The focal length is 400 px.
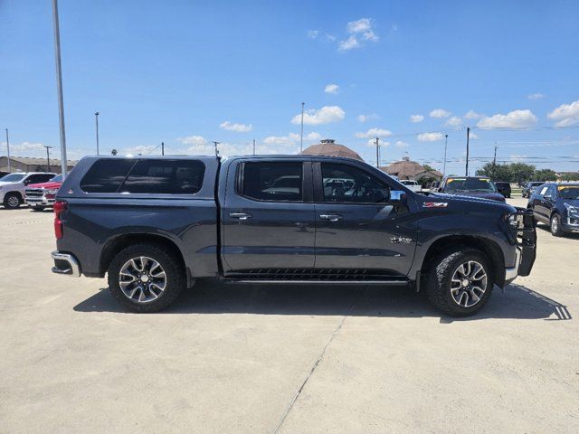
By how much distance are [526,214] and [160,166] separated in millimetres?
4366

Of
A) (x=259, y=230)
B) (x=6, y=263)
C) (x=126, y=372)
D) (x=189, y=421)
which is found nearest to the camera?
(x=189, y=421)

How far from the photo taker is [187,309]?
4.87m

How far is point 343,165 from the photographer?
4688 millimetres

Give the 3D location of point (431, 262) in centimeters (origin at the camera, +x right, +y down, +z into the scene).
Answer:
(166, 54, 471)

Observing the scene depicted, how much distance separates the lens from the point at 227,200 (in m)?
4.61

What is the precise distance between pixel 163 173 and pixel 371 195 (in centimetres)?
245

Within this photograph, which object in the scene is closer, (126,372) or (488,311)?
(126,372)

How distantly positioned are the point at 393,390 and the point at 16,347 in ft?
11.3

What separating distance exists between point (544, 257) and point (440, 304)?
490 centimetres

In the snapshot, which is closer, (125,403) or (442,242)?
(125,403)

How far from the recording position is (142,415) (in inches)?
108

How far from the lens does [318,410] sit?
280 centimetres

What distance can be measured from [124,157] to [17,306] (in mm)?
2288

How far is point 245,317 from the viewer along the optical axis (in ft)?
15.0

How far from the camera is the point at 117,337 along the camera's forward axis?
404 centimetres

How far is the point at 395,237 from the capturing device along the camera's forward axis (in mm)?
4562

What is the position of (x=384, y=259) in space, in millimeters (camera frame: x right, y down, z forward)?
(1087, 479, 4586)

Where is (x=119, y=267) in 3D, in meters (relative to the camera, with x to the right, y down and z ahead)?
(-1.97, 0.58, 4.67)

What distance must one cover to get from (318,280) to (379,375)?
4.83 ft

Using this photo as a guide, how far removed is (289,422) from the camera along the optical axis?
2.67m

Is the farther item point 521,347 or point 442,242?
point 442,242

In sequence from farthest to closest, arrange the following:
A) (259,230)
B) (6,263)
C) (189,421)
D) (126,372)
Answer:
(6,263) > (259,230) > (126,372) > (189,421)
